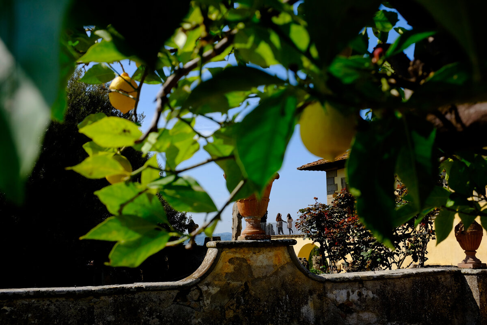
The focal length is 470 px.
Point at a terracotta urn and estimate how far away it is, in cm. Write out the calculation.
Position in the image: (255, 214)
Edges: (248, 239), (275, 173)
Size in the image = √((275 − 248)² + (239 − 173)²) = 71 px
True size ≈ 63.1 cm
Depth = focal length × true size ÷ size in the image = 470 × 63.1 ÷ 71 = 417.7 cm
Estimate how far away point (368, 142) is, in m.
0.957
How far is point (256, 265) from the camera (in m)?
3.605
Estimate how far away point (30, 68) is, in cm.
77.8
